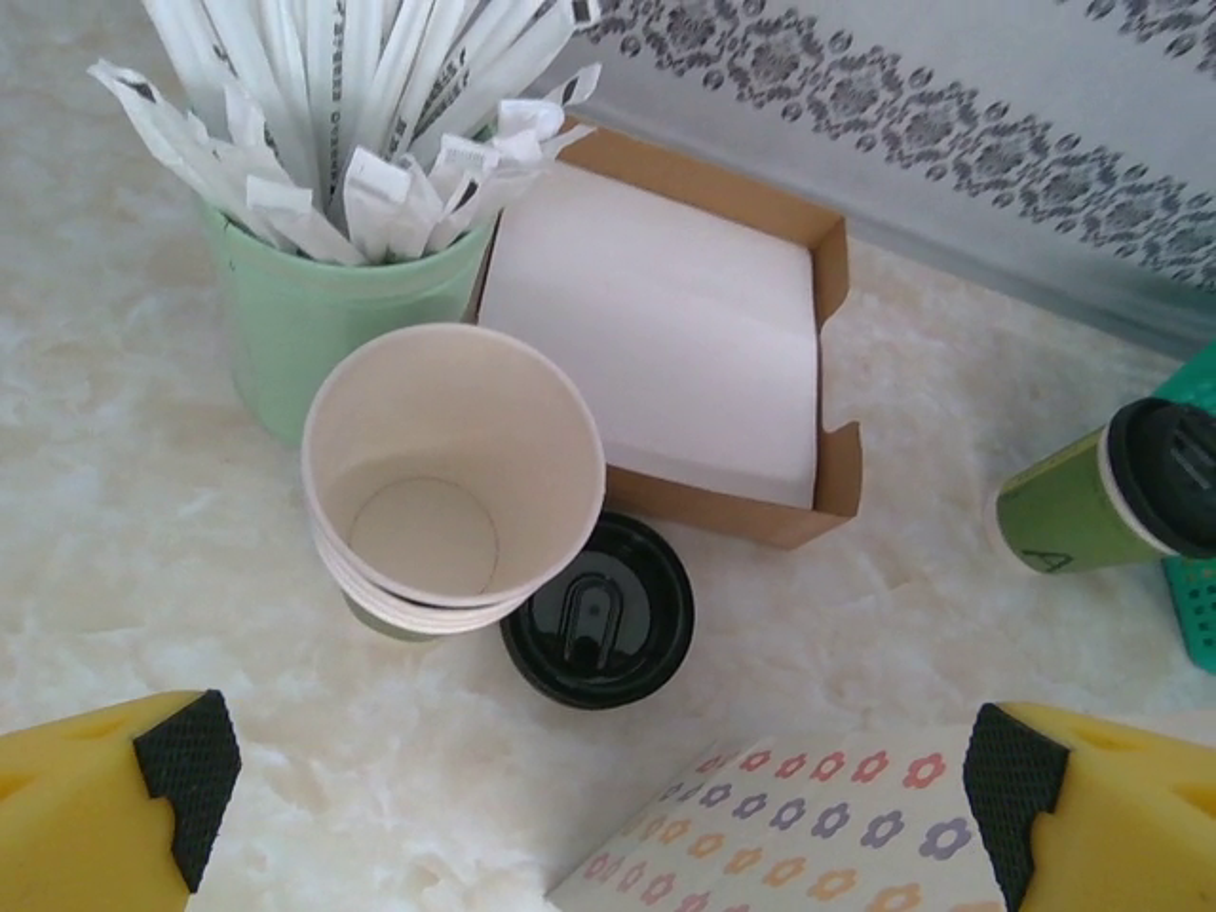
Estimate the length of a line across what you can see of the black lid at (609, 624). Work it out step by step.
Physical size ≈ 8.8 cm
Edges: (546, 692), (675, 555)
Apparent size = √((675 − 546)² + (692 − 555)²) = 188 px
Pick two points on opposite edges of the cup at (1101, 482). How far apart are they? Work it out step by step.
Physical size ≈ 7.7 cm
Edges: (1096, 432), (1111, 566)
Apparent size = √((1111 − 1096)² + (566 − 432)²) = 135 px
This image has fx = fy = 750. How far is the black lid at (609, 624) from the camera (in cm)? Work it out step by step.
Depth = focal length × physical size / apparent size = 750 × 8.8 / 188 = 35.1 cm
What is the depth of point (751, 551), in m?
0.421
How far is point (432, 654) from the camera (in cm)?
34.7
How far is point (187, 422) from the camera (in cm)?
35.1
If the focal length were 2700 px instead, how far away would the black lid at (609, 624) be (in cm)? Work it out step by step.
Depth = focal length × physical size / apparent size = 2700 × 8.8 / 188 = 126.4 cm
